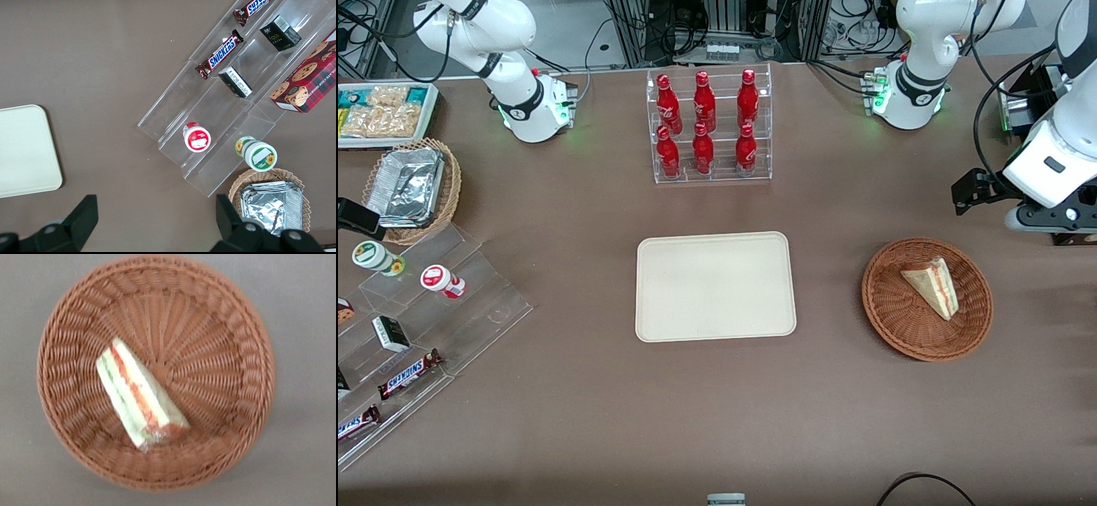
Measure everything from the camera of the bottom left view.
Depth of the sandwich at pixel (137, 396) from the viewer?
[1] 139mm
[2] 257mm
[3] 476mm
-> 3
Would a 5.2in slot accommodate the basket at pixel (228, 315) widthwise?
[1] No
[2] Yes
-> 1
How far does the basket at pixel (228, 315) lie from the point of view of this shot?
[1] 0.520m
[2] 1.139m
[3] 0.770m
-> 1
